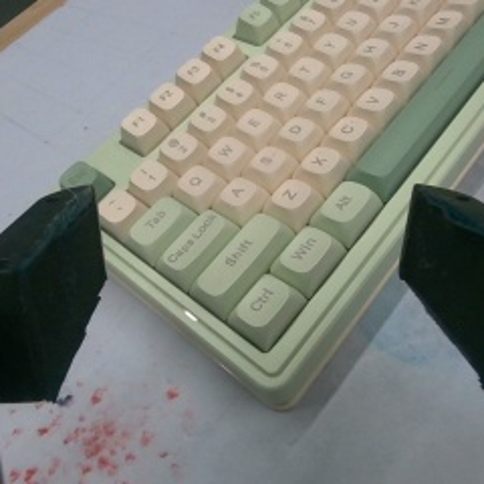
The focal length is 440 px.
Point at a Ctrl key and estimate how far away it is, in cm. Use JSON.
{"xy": [267, 311], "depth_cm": 14.2}
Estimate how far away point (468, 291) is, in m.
0.087
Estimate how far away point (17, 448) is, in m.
0.170
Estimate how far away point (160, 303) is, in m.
0.162
